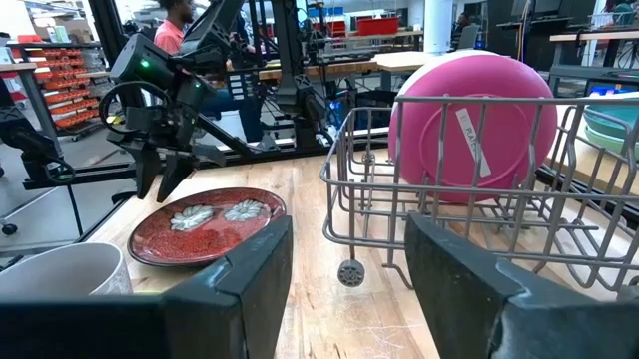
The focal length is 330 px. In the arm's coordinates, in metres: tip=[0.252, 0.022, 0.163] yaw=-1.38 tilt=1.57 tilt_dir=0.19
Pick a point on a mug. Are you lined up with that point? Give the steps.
Mug: at (78, 269)
Spot straight below the gripper: below the picture
Offset right in the picture ≈ -0.235 m
Offset up in the picture ≈ 0.145 m
Picture right, in the arm's axes = (cos(yaw), sin(yaw)) = (cos(-1.38), sin(-1.38)) = (0.190, -0.982)
Picture up, in the arm's axes = (-sin(yaw), cos(yaw)) = (0.982, 0.190)
Move = offset right · picture right + offset up · picture up = -0.235 · (0.190, -0.982) + 0.145 · (0.982, 0.190) = (0.098, 0.258) m
New position = tip + move = (0.252, 0.022) + (0.098, 0.258) = (0.350, 0.280) m
Distance to move = √(0.098² + 0.258²) = 0.276 m
Lined up (within 0.02 m)? 0.276 ≥ 0.02, so no
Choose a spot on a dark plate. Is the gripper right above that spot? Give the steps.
Dark plate: at (194, 229)
Spot straight below the gripper: below the picture
Offset right in the picture ≈ -0.199 m
Offset up in the picture ≈ 0.306 m
Picture right, in the arm's axes = (cos(yaw), sin(yaw)) = (cos(-1.38), sin(-1.38)) = (0.190, -0.982)
Picture up, in the arm's axes = (-sin(yaw), cos(yaw)) = (0.982, 0.190)
Move = offset right · picture right + offset up · picture up = -0.199 · (0.190, -0.982) + 0.306 · (0.982, 0.190) = (0.263, 0.254) m
New position = tip + move = (0.252, 0.022) + (0.263, 0.254) = (0.515, 0.276) m
Distance to move = √(0.263² + 0.254²) = 0.366 m
Lined up (within 0.02 m)? 0.366 ≥ 0.02, so no
